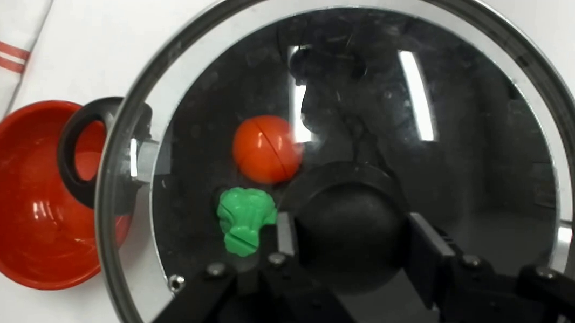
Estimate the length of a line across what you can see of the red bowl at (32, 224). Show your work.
True span ≈ 15.6 cm
Edges: (19, 109), (41, 289)
Span in pixels = √((41 − 19)² + (289 − 109)²) = 181 px
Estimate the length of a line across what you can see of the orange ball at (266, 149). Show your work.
True span ≈ 3.8 cm
Edges: (233, 149), (301, 149)
Span in pixels = 301 − 233 = 68 px
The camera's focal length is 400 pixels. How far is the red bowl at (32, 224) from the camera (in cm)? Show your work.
Depth = focal length × true span / span in pixels = 400 × 15.6 / 181 = 34.5 cm
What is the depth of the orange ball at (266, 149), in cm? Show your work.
Depth = focal length × true span / span in pixels = 400 × 3.8 / 68 = 22.4 cm
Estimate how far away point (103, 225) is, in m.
0.222
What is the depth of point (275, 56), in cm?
21.5
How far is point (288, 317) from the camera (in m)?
0.099
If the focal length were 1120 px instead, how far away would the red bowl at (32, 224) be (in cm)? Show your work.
Depth = focal length × true span / span in pixels = 1120 × 15.6 / 181 = 96.5 cm
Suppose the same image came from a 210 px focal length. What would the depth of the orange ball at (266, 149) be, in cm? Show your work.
Depth = focal length × true span / span in pixels = 210 × 3.8 / 68 = 11.7 cm
